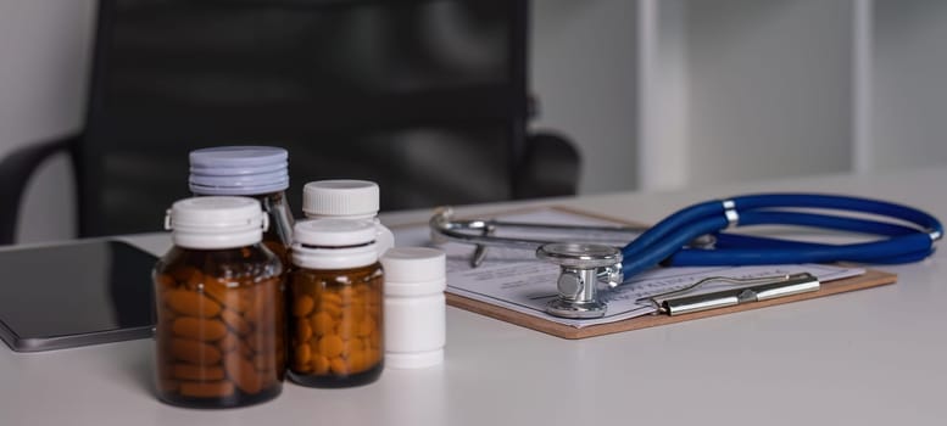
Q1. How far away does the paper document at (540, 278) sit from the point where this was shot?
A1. 109.4 cm

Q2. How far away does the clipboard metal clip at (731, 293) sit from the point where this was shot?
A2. 104.7 cm

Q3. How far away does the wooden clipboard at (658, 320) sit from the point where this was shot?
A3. 101.1 cm

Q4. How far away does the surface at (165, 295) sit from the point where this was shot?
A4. 86.0 cm

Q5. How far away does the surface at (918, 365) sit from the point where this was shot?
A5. 93.9 cm

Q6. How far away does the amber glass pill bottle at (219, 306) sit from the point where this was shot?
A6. 85.1 cm

